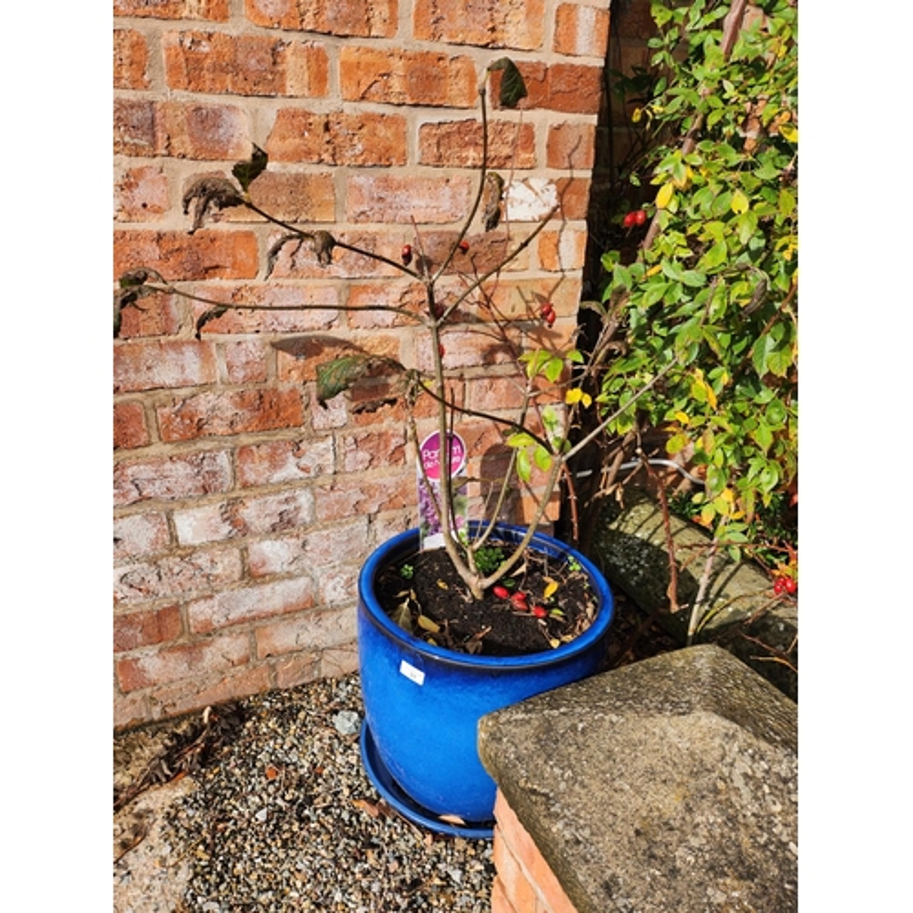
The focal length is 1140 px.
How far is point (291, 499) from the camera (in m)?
1.810
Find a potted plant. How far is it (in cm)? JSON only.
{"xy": [477, 557], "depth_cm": 175.0}
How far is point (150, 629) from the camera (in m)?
1.799
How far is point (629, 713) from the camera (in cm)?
143.9
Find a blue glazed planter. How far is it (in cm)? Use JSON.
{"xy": [450, 698], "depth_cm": 153.9}
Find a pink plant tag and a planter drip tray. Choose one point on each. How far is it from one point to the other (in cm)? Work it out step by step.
Pink plant tag: at (433, 488), depth ~ 174.9 cm
Planter drip tray: at (408, 804), depth ~ 172.7 cm
Difference in the image plane ~ 48.1 cm
Depth difference = 174.9 - 172.7 = 2.2 cm
Distance = sqrt(difference in the image plane**2 + depth difference**2) = sqrt(48.1**2 + 2.2**2) = 48.2 cm
